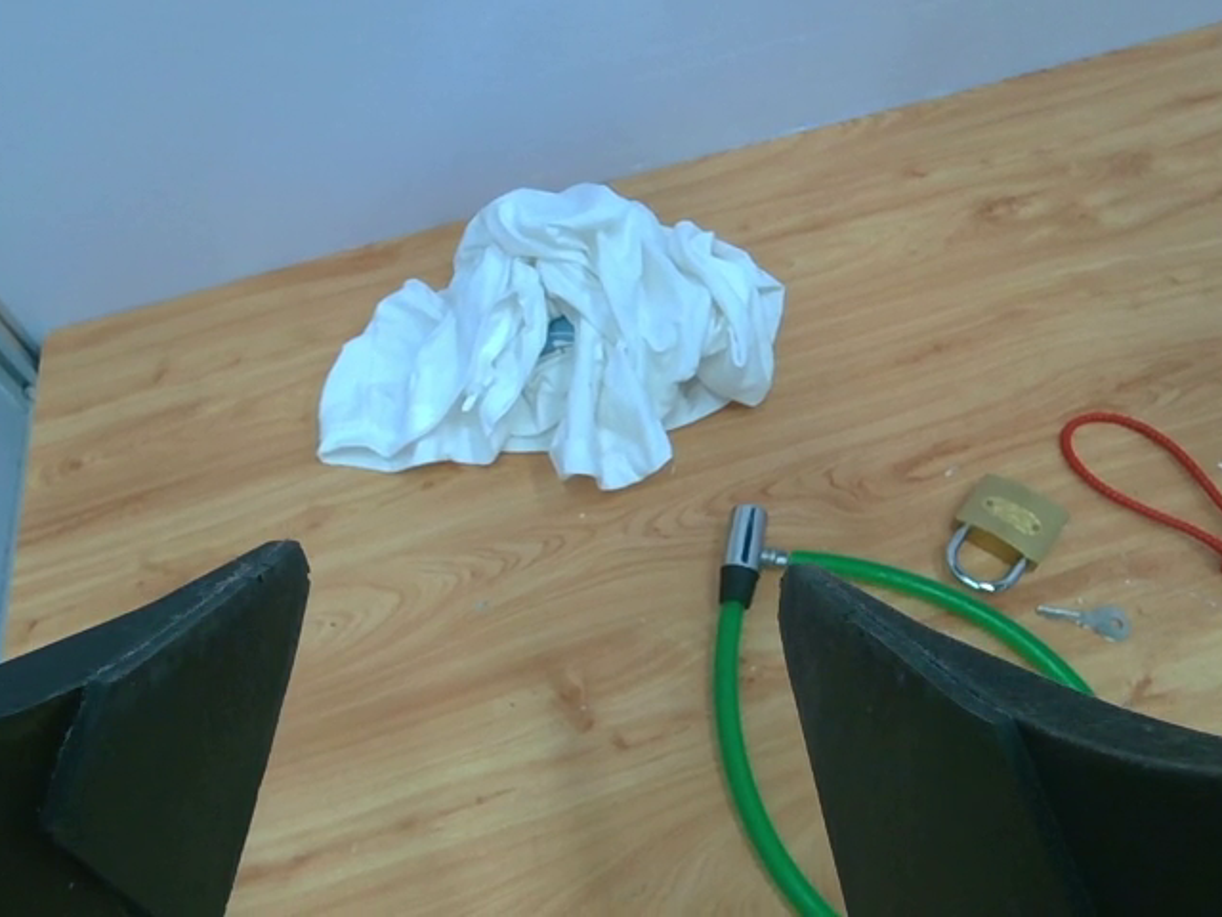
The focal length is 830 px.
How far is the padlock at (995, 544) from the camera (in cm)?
48.1
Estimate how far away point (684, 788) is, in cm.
40.5
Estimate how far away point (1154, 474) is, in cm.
47.5
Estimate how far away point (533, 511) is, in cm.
50.9
